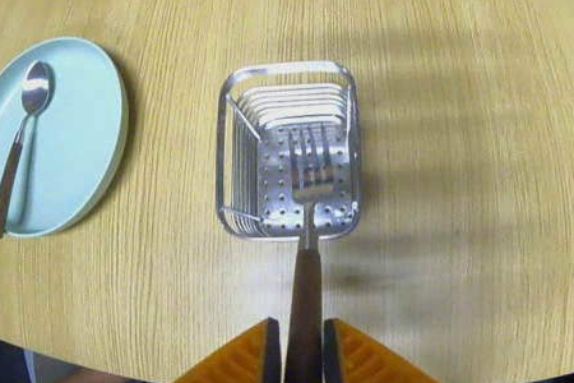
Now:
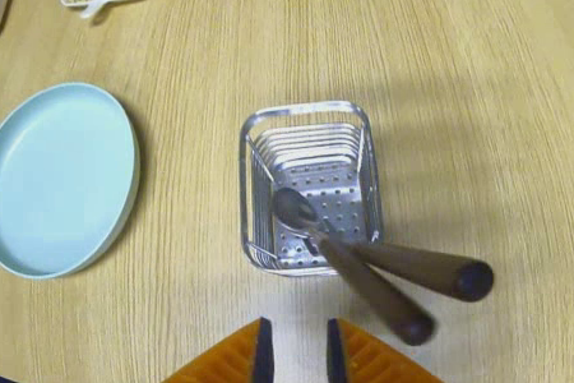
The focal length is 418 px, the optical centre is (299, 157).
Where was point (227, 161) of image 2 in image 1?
[212, 117]
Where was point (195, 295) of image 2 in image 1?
[178, 255]
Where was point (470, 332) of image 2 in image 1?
[451, 310]
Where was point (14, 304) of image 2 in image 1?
[3, 261]
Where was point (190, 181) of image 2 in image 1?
[177, 139]
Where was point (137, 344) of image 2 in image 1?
[119, 302]
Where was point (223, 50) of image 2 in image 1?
[217, 5]
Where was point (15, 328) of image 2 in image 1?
[4, 285]
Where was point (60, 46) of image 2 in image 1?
[55, 0]
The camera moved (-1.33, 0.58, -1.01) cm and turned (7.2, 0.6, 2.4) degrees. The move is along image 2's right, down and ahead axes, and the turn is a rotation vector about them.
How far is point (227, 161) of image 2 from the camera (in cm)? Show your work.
In image 1: (212, 117)
Lens distortion: too large to triangulate
Depth by eye ≈ 34.9 cm
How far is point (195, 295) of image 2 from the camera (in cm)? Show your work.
In image 1: (178, 255)
Lens distortion: too large to triangulate
Depth by eye ≈ 31.0 cm
